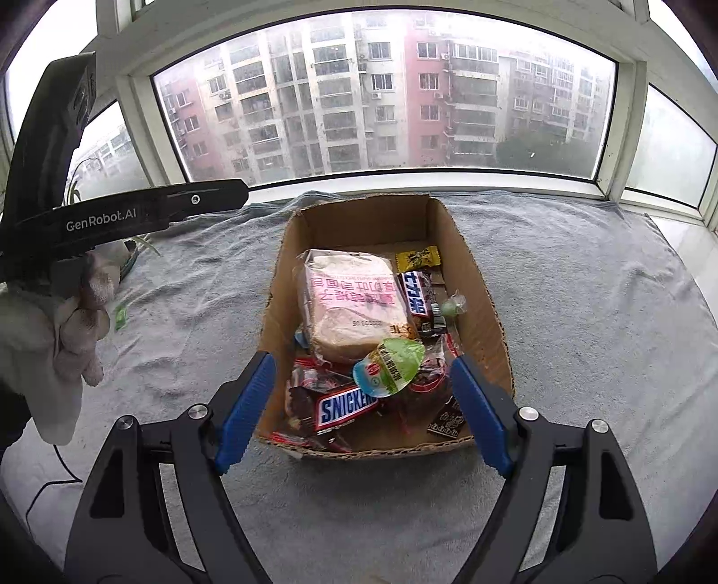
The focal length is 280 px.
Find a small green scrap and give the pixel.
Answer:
[120,317]

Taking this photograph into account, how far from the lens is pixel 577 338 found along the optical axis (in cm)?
21.6

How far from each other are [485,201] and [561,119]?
23.5 cm

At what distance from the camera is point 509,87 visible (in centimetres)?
30.6

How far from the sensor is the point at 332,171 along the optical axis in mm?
436

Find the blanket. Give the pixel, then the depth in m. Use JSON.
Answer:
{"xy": [584, 315], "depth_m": 0.232}

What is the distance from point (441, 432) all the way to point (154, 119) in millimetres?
574

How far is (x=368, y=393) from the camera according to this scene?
0.173 metres

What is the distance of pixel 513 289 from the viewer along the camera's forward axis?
10.66 inches

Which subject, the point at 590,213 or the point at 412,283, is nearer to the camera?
the point at 412,283

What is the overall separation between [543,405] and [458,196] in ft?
1.071

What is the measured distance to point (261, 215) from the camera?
42.2 centimetres

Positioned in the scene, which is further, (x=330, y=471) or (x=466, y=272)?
(x=466, y=272)

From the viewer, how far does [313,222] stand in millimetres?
316

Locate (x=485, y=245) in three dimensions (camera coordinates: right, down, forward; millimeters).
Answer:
(157, -48, 323)

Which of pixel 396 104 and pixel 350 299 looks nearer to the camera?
pixel 350 299

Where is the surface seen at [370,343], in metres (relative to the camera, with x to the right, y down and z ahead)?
(0.007, 0.043, 0.195)

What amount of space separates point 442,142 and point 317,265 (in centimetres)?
31.3

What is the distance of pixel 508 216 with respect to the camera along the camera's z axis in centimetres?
36.0
